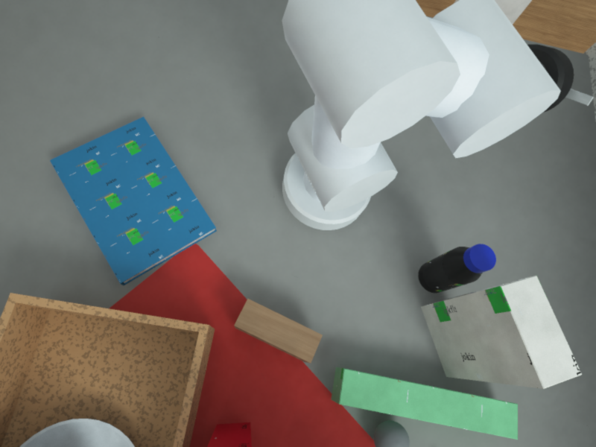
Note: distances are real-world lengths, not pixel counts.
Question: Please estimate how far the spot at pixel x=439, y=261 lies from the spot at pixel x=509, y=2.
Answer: distance from the spot at pixel x=439, y=261 to the spot at pixel x=509, y=2 is roughly 120.2 centimetres

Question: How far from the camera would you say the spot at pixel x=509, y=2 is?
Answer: The distance between the camera and the spot at pixel x=509, y=2 comes out to 124.6 centimetres.

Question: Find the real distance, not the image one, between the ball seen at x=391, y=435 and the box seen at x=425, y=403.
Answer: The distance from the ball seen at x=391, y=435 to the box seen at x=425, y=403 is 5.1 centimetres.

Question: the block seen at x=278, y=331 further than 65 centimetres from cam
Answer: No.

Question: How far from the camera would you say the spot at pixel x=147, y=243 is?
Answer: The estimated depth of the spot at pixel x=147, y=243 from the camera is 47.9 centimetres.

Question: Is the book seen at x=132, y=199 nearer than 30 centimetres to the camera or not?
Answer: No.

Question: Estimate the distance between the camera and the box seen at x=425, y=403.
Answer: In camera coordinates, the box seen at x=425, y=403 has a depth of 43.2 centimetres.

